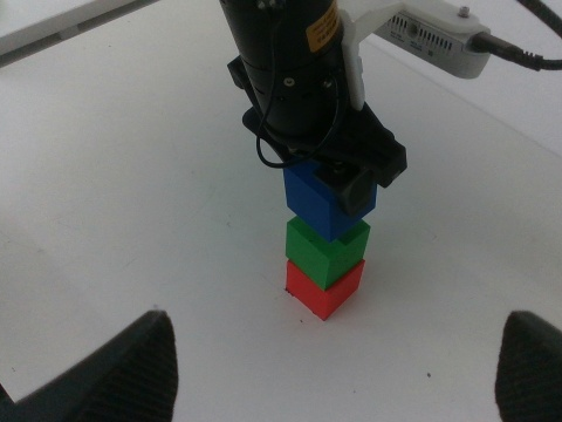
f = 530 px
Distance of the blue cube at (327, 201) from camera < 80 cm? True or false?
true
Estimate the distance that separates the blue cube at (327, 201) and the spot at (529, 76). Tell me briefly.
The Euclidean distance from the blue cube at (327, 201) to the spot at (529, 76) measures 40.5 cm.
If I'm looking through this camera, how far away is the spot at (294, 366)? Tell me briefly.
Along the camera's viewing axis, the spot at (294, 366) is 46.9 cm out.
